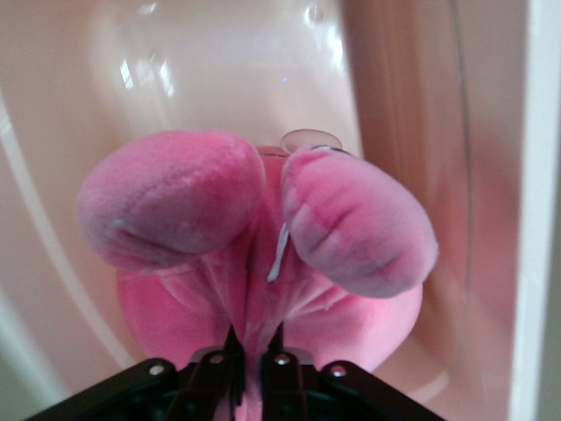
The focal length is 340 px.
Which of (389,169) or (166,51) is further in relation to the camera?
(389,169)

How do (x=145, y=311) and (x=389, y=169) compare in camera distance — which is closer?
(x=145, y=311)

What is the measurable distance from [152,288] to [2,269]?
16.9 cm

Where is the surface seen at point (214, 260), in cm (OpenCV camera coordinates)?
(-2.8, 2.0, 14.1)

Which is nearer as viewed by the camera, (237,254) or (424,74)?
(237,254)

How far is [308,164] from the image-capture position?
0.460 feet

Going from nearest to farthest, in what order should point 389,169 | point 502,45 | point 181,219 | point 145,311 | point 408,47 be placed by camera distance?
point 181,219
point 145,311
point 502,45
point 408,47
point 389,169

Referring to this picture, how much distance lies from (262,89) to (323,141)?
0.058m

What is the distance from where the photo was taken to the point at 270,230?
0.458 ft

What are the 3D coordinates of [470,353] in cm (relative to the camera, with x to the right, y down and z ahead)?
(14.6, 11.1, 26.2)

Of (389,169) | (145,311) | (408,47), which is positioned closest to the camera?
(145,311)

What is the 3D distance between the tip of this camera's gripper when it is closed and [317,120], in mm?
159

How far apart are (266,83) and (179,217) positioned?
15.4cm

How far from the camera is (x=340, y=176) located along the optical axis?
134 mm

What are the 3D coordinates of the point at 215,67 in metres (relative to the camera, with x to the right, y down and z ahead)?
(-0.047, -0.101, 0.237)

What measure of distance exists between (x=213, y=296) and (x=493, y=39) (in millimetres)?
220

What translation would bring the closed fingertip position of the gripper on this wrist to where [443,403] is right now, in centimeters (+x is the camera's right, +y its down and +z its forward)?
(13.0, 8.3, 8.7)

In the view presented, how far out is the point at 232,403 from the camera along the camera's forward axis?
4.63 inches

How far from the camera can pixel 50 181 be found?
247 millimetres

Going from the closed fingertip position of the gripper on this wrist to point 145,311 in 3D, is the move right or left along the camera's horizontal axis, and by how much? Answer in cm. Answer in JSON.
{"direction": "left", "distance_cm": 5.1}

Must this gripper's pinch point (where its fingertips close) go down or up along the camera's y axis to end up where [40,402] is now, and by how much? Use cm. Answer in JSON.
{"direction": "down", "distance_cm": 10.6}

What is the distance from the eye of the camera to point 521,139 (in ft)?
0.715

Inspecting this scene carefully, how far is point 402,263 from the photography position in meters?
0.124

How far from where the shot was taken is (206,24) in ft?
0.747

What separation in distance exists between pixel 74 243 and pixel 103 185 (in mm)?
182

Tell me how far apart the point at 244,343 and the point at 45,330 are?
0.464 feet

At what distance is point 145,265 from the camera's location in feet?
0.424
